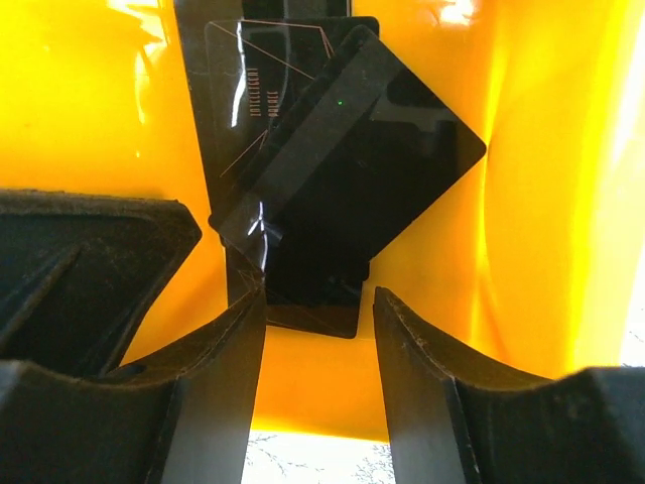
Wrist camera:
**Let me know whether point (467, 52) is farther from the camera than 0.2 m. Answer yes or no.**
No.

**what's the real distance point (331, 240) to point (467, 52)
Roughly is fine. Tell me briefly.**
The actual distance between point (331, 240) and point (467, 52) is close to 0.07 m.

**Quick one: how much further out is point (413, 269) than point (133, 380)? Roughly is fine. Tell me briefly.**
The depth gap between point (133, 380) and the farther point (413, 269) is 0.08 m.

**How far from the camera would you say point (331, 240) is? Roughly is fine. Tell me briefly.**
The estimated depth of point (331, 240) from the camera is 0.14 m.

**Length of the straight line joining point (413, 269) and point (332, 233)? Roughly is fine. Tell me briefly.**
The real-world distance between point (413, 269) and point (332, 233) is approximately 0.03 m.

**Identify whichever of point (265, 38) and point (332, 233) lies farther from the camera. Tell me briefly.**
Between point (265, 38) and point (332, 233), the more distant from the lens is point (332, 233).

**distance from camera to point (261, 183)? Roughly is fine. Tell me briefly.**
Seen from the camera, point (261, 183) lies at a depth of 0.14 m.

